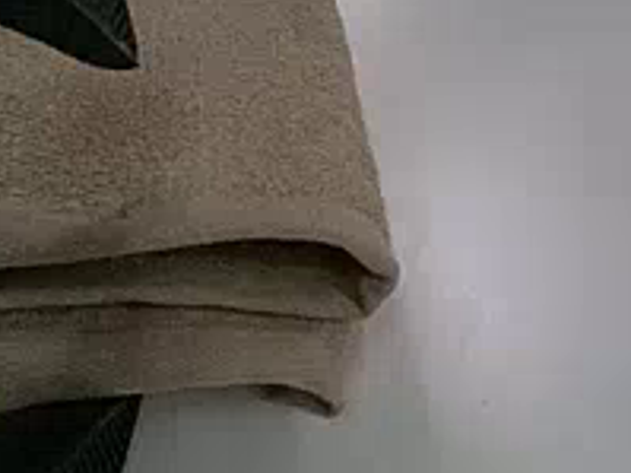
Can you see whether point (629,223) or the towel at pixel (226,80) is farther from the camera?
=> Point (629,223) lies farther out.
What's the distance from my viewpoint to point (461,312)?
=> Roughly 24.2 cm from the viewpoint.
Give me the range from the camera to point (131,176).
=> Looks like 21.7 cm.
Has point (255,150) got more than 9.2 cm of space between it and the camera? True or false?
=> True.
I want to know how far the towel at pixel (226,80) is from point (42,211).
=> roughly 7.9 cm
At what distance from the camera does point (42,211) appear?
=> 20.7 cm from the camera.
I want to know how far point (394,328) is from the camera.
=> 23.0 cm, roughly.
